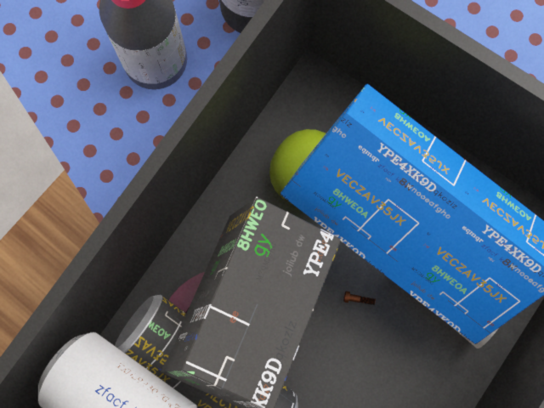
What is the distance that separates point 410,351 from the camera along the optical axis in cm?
71.1

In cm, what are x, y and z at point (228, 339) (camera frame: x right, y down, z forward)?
(-2.8, 8.5, 55.6)

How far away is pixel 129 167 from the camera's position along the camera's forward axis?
74.6 centimetres

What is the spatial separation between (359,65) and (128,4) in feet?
0.66

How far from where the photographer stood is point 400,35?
0.62m

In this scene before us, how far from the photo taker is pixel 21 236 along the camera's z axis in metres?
0.74

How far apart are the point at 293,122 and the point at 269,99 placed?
0.093 feet

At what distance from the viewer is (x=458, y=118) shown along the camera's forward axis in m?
0.69

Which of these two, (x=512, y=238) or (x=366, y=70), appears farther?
(x=366, y=70)

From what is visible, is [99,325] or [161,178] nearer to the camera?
[161,178]

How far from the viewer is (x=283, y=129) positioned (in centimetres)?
74.9

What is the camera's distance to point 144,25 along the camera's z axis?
2.117ft

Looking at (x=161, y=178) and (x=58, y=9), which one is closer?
(x=161, y=178)

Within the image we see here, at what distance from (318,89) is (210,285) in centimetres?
24.1

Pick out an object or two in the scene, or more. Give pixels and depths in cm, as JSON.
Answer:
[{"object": "box", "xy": [422, 217], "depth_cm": 57.9}]

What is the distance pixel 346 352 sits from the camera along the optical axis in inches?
27.99

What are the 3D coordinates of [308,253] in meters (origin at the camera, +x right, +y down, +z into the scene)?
(0.024, 0.033, 0.583)

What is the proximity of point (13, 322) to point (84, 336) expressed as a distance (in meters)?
0.16
